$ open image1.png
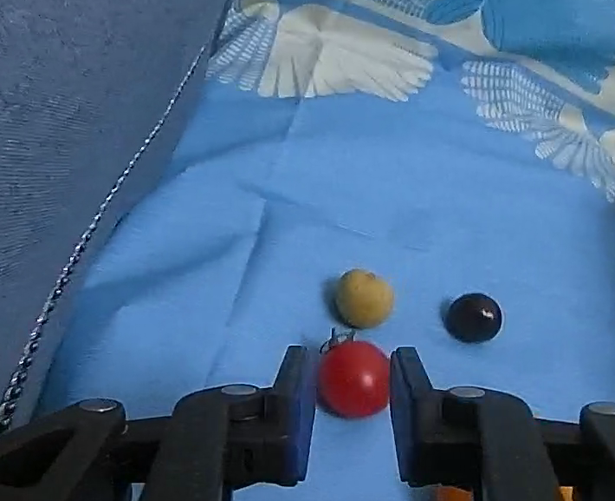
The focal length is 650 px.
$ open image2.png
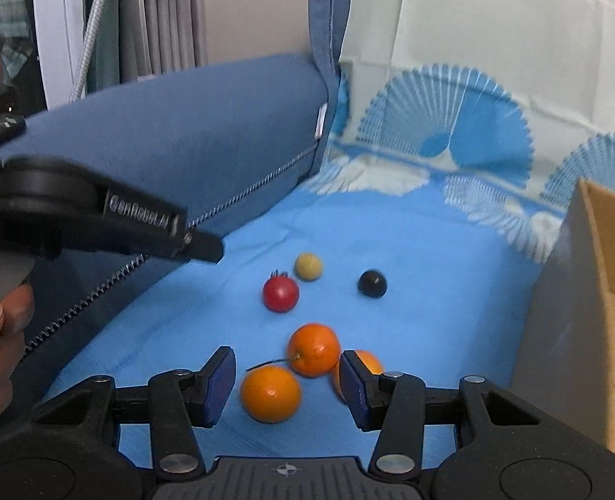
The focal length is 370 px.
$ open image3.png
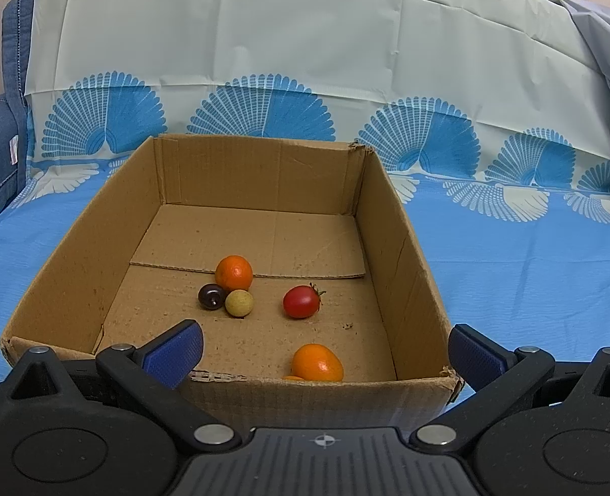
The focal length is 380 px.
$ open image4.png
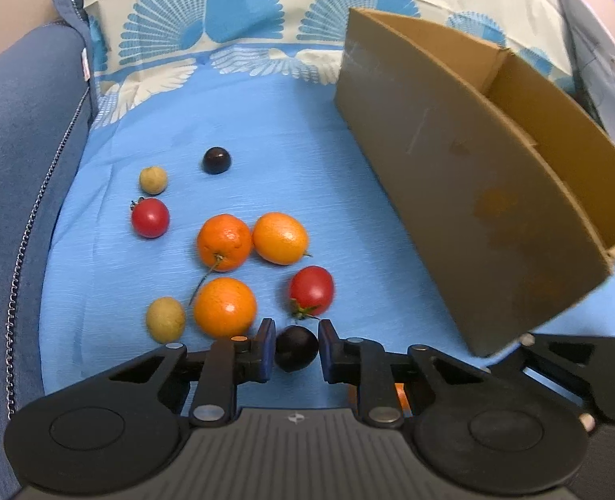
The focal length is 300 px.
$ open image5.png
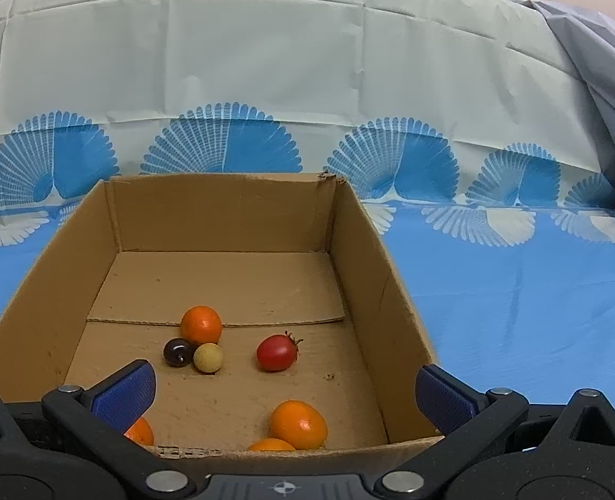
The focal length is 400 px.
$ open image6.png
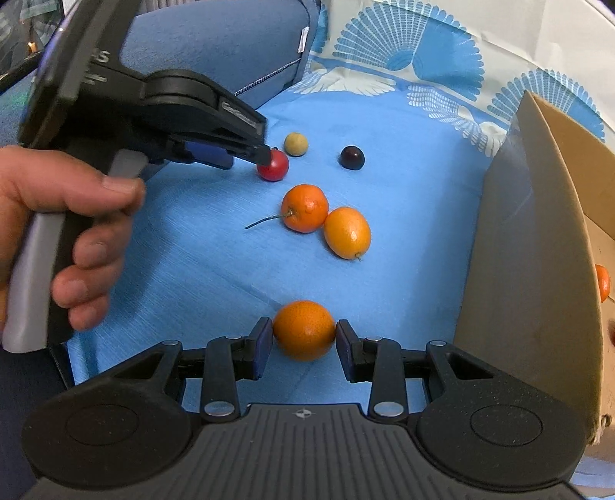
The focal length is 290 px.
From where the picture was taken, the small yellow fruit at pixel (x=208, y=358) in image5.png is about 32.3cm away.
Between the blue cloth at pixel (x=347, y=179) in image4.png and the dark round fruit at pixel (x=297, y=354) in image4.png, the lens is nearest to the dark round fruit.
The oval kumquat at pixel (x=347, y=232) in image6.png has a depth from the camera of 21.1cm.
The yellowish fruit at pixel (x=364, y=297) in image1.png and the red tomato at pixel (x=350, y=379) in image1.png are 4.9cm apart.
